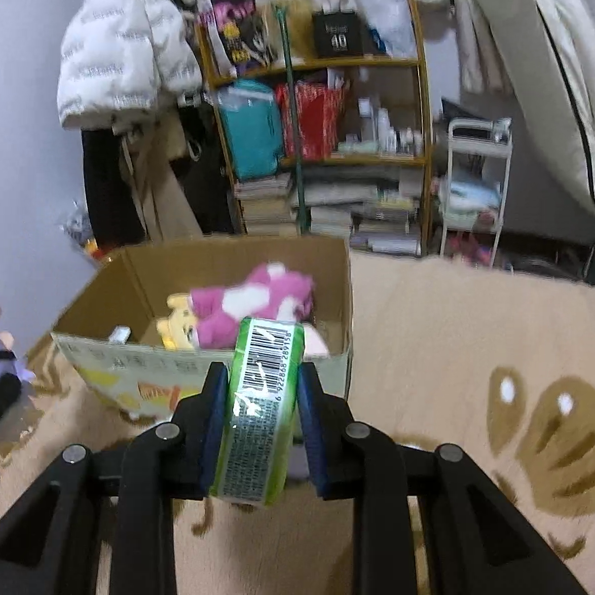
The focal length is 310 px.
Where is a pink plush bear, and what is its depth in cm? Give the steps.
Pixel: (272, 292)
Opposite edges: (195, 325), (312, 281)
Size in pixels = √((312 - 195)² + (325 - 281)²) = 125 px
Physical size ≈ 11.3 cm
Depth = focal length · physical size / size in pixels = 310 · 11.3 / 125 = 28.0 cm
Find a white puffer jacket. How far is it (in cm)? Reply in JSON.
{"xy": [126, 54], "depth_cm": 59.8}
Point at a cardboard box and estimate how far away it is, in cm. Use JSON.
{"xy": [146, 377], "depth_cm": 22.2}
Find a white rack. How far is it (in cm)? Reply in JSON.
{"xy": [500, 148], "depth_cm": 57.6}
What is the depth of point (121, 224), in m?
1.021
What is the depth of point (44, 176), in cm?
92.9
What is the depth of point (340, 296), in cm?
31.5
